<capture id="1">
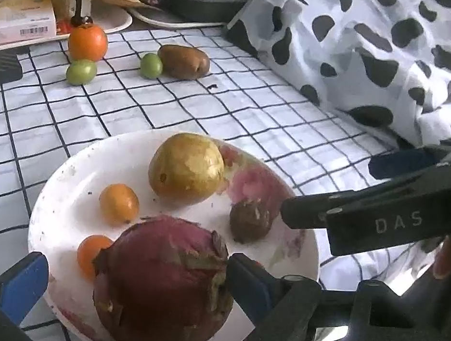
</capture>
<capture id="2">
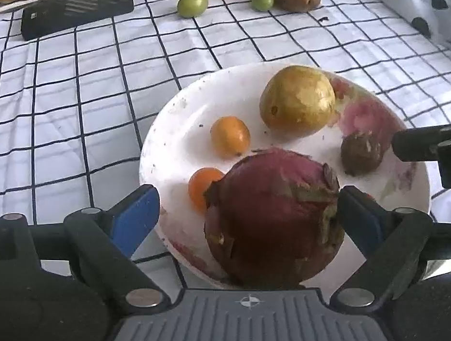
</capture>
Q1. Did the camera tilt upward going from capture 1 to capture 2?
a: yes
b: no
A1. b

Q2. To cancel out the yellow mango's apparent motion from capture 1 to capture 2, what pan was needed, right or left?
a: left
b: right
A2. b

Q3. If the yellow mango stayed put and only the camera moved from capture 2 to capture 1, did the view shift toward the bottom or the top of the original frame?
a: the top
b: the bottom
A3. a

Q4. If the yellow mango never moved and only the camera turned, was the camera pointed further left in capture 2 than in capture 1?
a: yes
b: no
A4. a

